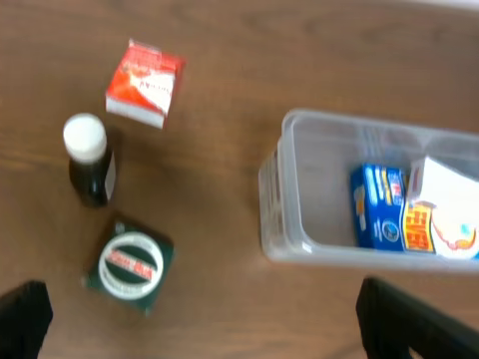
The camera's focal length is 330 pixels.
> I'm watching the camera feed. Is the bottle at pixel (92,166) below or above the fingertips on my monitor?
above
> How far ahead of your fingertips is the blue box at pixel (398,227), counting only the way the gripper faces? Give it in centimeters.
22 centimeters
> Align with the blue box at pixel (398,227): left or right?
right
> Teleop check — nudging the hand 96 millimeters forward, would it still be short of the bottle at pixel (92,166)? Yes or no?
yes
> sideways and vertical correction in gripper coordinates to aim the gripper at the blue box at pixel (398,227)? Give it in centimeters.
22 centimeters right; 12 centimeters down
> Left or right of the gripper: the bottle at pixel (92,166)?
left
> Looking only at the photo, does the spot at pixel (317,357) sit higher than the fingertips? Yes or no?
no
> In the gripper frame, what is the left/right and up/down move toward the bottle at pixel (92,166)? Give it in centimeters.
8 centimeters left; 3 centimeters down
